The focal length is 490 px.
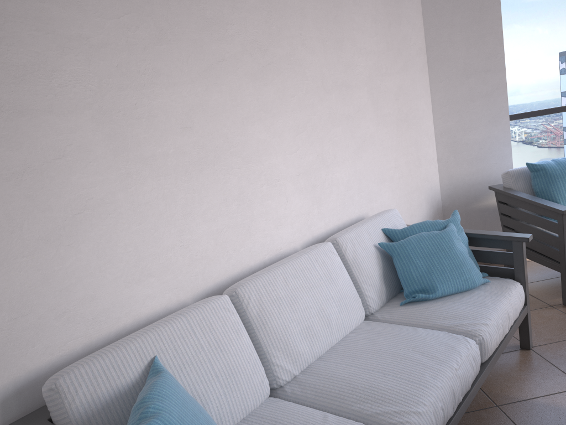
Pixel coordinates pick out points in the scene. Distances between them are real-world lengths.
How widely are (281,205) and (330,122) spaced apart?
1.96ft

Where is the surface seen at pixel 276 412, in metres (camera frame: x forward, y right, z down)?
(1.59, -0.02, 0.65)

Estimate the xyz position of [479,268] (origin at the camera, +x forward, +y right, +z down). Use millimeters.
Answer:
(2486, 997, 282)

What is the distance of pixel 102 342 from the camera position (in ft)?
5.12

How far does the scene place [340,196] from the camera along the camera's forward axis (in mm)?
2631

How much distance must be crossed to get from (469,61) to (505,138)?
2.08 feet

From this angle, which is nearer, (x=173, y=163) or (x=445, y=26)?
(x=173, y=163)

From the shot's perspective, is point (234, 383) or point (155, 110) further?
point (155, 110)

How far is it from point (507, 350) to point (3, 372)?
7.49 ft

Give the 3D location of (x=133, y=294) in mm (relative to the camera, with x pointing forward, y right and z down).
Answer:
(1647, -503, 274)

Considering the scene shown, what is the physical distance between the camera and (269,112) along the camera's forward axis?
7.19 feet

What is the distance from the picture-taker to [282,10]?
2.27m

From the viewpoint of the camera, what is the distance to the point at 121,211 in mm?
1614

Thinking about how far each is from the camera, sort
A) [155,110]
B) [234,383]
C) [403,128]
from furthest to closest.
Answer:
1. [403,128]
2. [155,110]
3. [234,383]

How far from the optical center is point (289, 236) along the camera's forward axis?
2.29 meters

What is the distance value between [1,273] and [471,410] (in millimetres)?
1872

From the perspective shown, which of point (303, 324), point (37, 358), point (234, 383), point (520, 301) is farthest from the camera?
point (520, 301)

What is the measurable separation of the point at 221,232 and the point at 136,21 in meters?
0.82

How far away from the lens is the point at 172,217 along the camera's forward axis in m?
1.77

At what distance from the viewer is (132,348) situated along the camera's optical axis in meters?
1.42

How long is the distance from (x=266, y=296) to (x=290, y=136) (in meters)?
0.82

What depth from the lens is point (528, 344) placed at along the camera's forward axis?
8.19 feet
